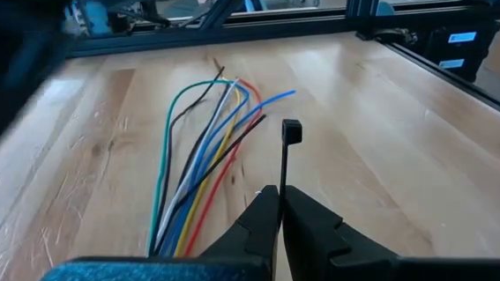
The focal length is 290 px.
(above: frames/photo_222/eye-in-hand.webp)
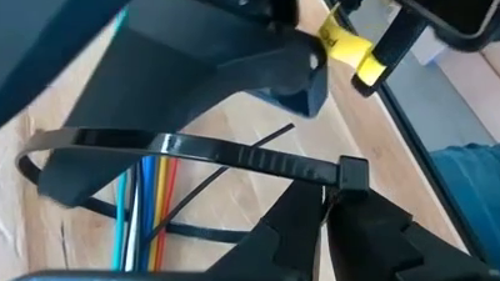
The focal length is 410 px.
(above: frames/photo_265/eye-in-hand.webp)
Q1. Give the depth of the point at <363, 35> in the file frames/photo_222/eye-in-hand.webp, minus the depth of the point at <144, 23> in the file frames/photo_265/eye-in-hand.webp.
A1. 27.8 cm

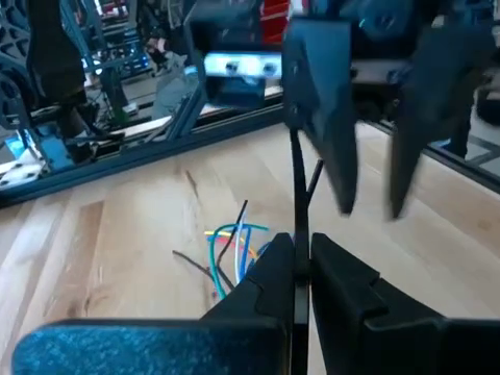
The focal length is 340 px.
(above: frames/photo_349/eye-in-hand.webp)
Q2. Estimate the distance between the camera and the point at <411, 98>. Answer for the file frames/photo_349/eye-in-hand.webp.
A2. Around 13.2 cm

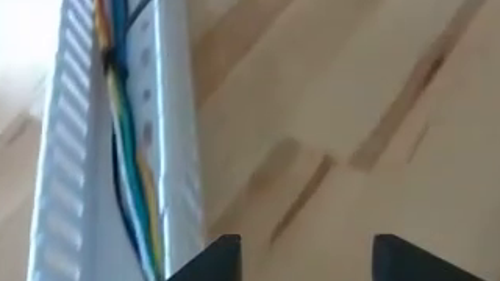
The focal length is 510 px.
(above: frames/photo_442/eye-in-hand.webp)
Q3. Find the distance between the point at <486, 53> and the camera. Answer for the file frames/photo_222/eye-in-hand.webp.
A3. Around 47.2 cm

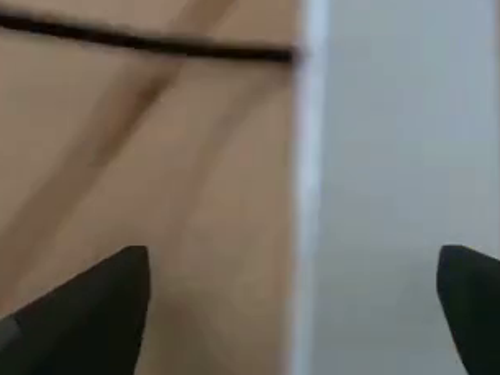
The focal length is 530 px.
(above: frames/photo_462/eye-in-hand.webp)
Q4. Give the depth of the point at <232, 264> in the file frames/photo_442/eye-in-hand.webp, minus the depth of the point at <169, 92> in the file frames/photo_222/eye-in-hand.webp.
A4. -20.3 cm

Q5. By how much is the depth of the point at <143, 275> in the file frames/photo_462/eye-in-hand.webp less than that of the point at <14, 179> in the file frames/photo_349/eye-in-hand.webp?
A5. 32.8 cm

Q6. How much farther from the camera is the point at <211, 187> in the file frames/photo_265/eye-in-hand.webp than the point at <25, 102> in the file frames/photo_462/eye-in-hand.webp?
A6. 7.6 cm

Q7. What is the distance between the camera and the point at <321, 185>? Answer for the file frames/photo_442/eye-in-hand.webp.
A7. Around 21.1 cm

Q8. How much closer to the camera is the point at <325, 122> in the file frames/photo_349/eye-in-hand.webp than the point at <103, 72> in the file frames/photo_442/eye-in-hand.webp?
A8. 14.3 cm

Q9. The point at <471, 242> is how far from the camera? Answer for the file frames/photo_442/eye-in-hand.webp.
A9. Around 18.5 cm

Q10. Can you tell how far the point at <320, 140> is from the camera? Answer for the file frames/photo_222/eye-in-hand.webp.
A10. Around 21.5 cm

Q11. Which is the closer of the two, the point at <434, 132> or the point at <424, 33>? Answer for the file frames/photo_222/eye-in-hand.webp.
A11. The point at <434, 132>

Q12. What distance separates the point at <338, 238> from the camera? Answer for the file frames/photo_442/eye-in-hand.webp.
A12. Around 19.6 cm

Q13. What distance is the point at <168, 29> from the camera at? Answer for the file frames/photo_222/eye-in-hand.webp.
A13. Around 39.4 cm

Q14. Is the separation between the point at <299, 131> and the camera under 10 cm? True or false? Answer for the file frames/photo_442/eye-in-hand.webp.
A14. False

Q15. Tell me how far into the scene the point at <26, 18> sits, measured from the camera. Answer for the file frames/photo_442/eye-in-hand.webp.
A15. Around 31.5 cm

